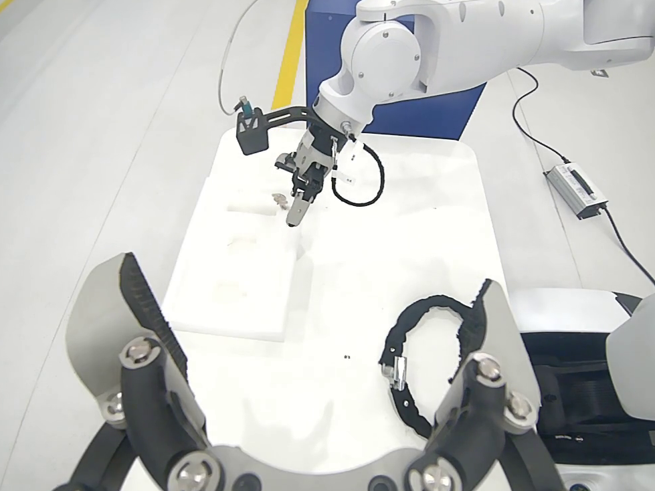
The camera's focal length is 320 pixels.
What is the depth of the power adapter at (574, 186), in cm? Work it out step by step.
True size ~ 28.7 cm
Edge pixels: (558, 165), (596, 214)
Apparent size = sqrt((596 - 558)**2 + (214 - 165)**2) = 62 px
Depth = focal length * true size / apparent size = 320 * 28.7 / 62 = 148.1 cm
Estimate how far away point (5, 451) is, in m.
0.92
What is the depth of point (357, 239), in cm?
62.2
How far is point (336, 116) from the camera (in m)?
0.40
